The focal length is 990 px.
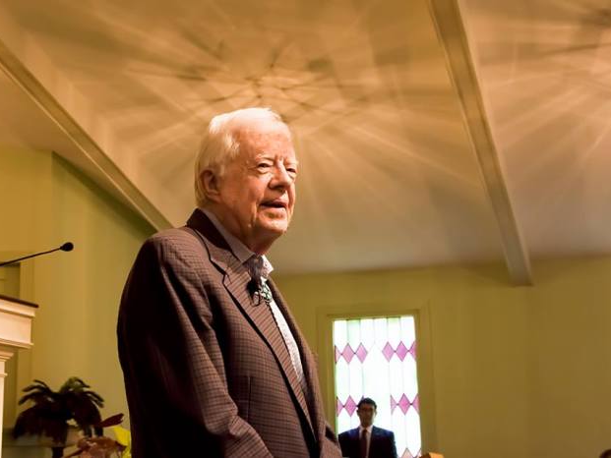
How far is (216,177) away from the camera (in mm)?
1627

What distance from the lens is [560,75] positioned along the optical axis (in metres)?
5.69

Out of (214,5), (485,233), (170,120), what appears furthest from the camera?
(485,233)

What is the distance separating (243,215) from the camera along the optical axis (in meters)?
1.59

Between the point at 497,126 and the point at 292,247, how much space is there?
133 inches

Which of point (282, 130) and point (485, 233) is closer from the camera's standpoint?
point (282, 130)

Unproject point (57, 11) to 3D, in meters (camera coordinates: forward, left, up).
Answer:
(5.35, 1.34, 1.18)

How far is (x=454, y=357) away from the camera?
994cm

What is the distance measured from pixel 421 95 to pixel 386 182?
65.6 inches

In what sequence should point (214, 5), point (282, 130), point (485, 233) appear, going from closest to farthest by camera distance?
1. point (282, 130)
2. point (214, 5)
3. point (485, 233)

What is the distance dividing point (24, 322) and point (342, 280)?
20.8 feet

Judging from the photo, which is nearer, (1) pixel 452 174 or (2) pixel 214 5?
(2) pixel 214 5

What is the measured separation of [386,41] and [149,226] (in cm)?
406

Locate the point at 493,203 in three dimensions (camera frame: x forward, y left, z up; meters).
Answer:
(7.43, -1.41, 0.19)

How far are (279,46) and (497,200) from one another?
8.40 feet

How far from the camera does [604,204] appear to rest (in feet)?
26.8

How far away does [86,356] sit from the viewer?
732 centimetres

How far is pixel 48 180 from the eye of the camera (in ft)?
23.2

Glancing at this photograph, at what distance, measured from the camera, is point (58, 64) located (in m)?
5.97

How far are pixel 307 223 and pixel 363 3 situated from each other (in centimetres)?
382

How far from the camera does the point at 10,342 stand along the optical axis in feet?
13.7

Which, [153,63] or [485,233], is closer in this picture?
[153,63]

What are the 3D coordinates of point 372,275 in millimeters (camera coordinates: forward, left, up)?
(10417, -706, -493)
